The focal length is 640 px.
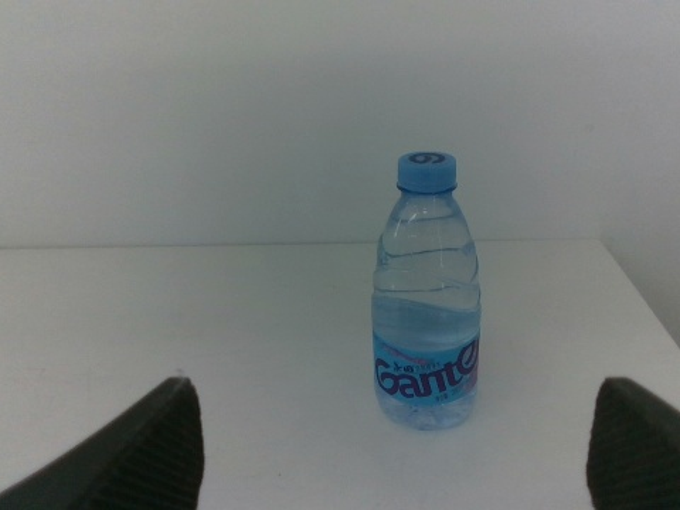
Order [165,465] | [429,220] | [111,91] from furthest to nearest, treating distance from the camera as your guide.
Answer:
1. [111,91]
2. [429,220]
3. [165,465]

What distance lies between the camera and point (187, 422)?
109 mm

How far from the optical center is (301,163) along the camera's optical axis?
2.052 feet

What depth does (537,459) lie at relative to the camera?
36.4 cm

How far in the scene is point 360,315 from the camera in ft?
1.721

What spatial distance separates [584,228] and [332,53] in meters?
0.303

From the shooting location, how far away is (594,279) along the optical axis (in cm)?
57.2

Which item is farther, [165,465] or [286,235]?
[286,235]

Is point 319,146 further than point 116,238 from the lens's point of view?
No

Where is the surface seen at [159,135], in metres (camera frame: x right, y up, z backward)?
(-0.173, 0.115, -0.619)

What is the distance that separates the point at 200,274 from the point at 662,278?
46.8 centimetres

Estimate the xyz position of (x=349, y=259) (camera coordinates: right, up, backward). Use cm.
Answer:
(0.9, -0.5, -62.8)

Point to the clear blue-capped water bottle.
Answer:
(427, 299)

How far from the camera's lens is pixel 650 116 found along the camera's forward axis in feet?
1.934

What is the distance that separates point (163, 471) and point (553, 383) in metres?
0.376

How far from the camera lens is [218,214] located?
2.138ft

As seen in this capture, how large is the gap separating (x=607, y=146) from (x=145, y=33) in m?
0.438

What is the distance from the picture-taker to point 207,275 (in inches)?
23.68
